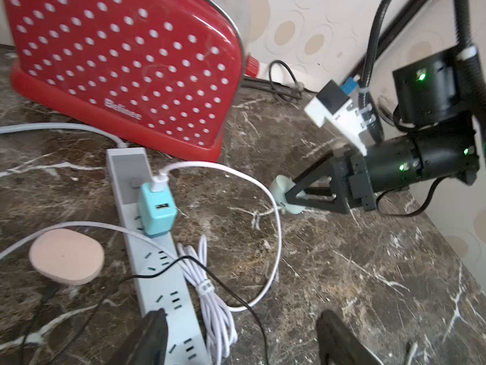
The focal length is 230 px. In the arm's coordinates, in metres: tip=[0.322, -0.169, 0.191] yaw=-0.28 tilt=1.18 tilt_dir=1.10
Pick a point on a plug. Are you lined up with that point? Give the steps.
Plug: at (158, 211)
Going straight down, the gripper lands at: (162, 360)
Error right in the picture ≈ -0.037 m
Error up in the picture ≈ 0.104 m
Picture right, in the arm's axes = (cos(yaw), sin(yaw)) = (cos(-0.28), sin(-0.28)) = (0.961, -0.276)
Picture up, in the arm's axes = (-sin(yaw), cos(yaw)) = (0.276, 0.961)
Move = error right × picture right + error up × picture up = -0.037 × (0.961, -0.276) + 0.104 × (0.276, 0.961) = (-0.007, 0.110) m
Target = tip + move = (0.322, -0.169) + (-0.007, 0.110) = (0.315, -0.059) m
Distance to move = √((-0.007)² + 0.110²) = 0.110 m
Lined up (within 0.02 m)? 0.110 ≥ 0.02, so no
